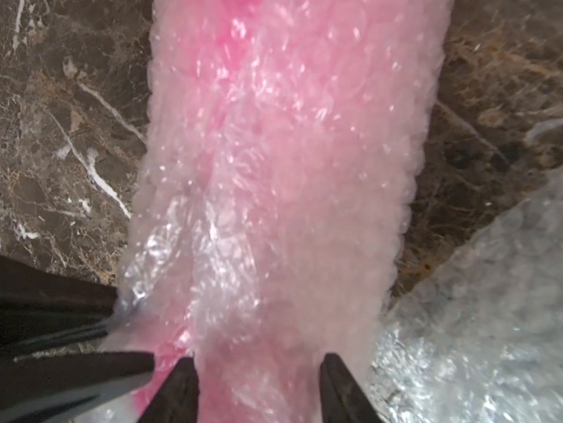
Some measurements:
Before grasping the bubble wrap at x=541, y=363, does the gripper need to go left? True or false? false
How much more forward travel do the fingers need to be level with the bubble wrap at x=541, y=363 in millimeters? Around 16 millimetres forward.
